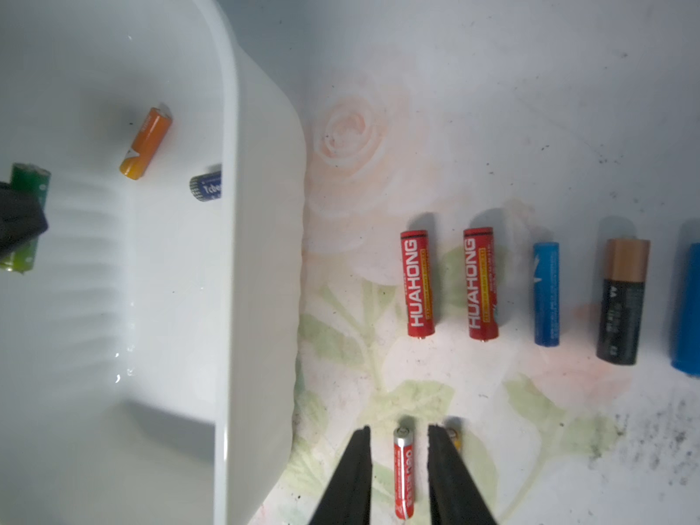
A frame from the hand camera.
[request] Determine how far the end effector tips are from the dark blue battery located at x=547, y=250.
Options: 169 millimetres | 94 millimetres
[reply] 94 millimetres
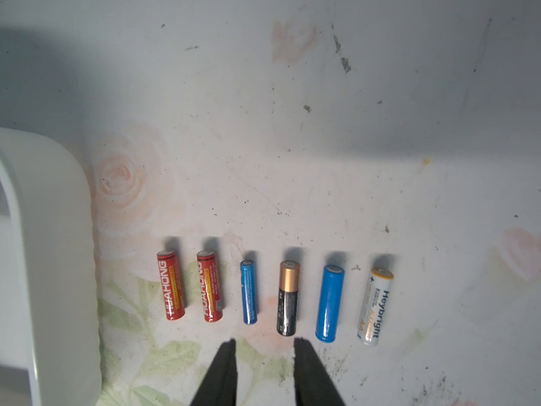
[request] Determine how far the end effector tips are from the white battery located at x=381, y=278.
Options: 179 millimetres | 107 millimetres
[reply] 107 millimetres
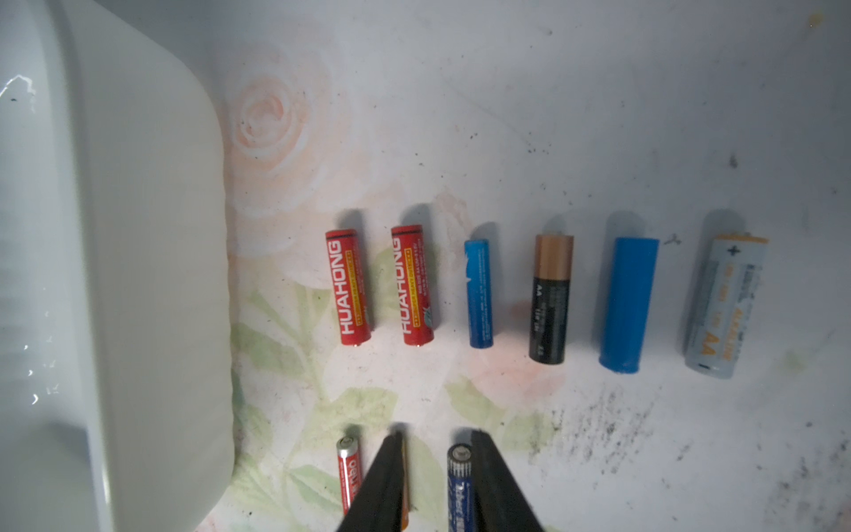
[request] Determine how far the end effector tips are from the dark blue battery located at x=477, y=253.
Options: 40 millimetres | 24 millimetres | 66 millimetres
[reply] 66 millimetres
